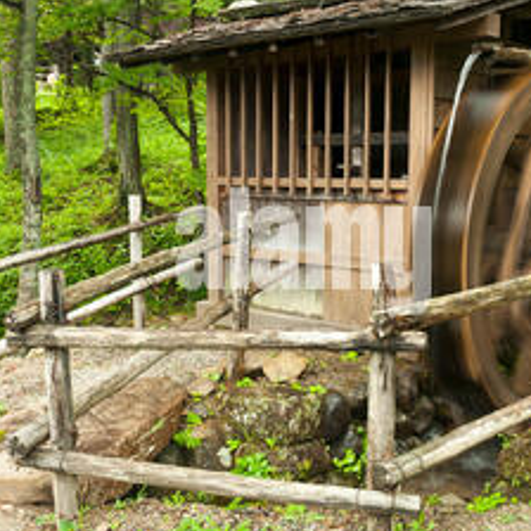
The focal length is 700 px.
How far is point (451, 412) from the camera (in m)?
5.566
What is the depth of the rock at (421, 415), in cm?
557.4
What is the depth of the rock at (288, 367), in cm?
551.6
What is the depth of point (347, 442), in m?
5.195
